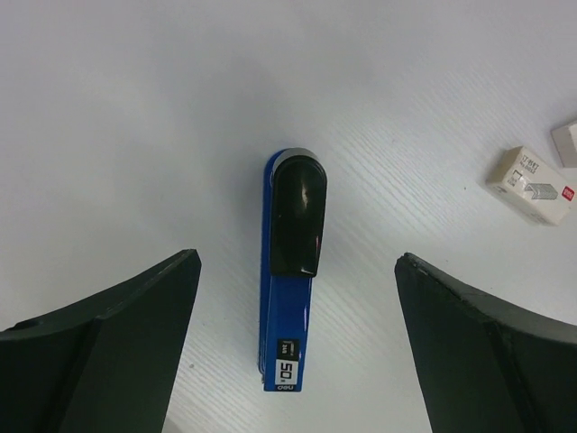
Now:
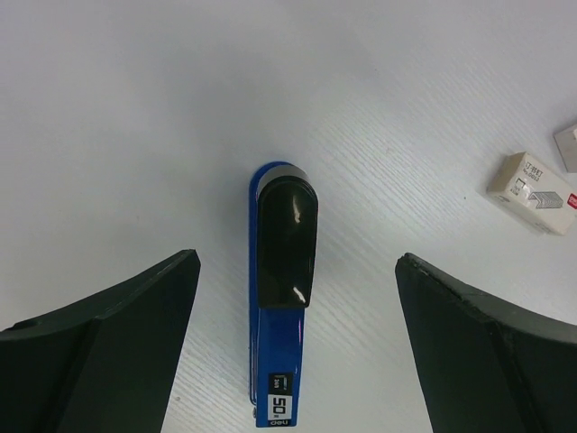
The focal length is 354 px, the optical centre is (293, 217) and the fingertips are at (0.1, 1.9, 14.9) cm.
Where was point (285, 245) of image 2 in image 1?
[296, 217]
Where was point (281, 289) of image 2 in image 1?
[291, 259]
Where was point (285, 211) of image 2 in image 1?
[297, 186]
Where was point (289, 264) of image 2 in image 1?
[299, 237]
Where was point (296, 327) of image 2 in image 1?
[304, 295]
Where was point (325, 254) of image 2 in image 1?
[332, 237]
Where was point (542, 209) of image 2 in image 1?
[537, 200]
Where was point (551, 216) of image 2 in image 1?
[546, 206]
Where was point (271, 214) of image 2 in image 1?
[284, 189]
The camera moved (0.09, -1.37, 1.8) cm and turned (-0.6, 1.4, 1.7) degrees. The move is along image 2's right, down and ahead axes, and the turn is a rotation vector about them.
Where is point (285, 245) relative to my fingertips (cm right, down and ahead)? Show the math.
Same point in image 1: (296, 217)
Lens distortion: small
With the camera's turn undone = (296, 217) rotated by (0.6, -1.4, -1.7) degrees = (287, 213)
Parallax in y = 213 - 245 = -32 px
Pixels from centre = 213 - 217 = -4 px
Depth = (focal length * move down - pixels from centre * move ahead) / parallax = (354 * (-1.37) - (-4) * 1.8) / (-32) = (-484.98 - (-7.2)) / (-32) = -477.78 / (-32) = 14.9 cm
Right of the camera = (x - centre x) * depth / focal length = (285 - 293) * 14.9 / 354 = -0.3 cm
Down from the camera = (y - centre y) * depth / focal length = (245 - 217) * 14.9 / 354 = 1.2 cm
Offset = (right, down, depth) - fingertips = (-0.3, 1.2, 14.9) - (0.1, 1.9, 14.9) = (-0.4, -0.7, 0.0) cm
Between the fingers? maybe
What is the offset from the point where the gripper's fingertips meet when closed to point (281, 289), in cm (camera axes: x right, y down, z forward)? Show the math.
Same point in image 1: (291, 259)
Lens distortion: small
With the camera's turn undone = (291, 259) rotated by (0.6, -1.4, -1.7) degrees = (284, 255)
Parallax in y = 255 - 289 = -34 px
Pixels from centre = 255 - 217 = 38 px
Depth = (focal length * move down - pixels from centre * move ahead) / parallax = (354 * (-1.37) - 38 * 1.8) / (-34) = (-484.98 - 68.4) / (-34) = -553.38 / (-34) = 16.3 cm
Right of the camera = (x - centre x) * depth / focal length = (281 - 293) * 16.3 / 354 = -0.6 cm
Down from the camera = (y - centre y) * depth / focal length = (289 - 217) * 16.3 / 354 = 3.3 cm
Offset = (right, down, depth) - fingertips = (-0.6, 3.3, 16.3) - (0.1, 1.9, 14.9) = (-0.7, 1.4, 1.4) cm
Between the fingers? no
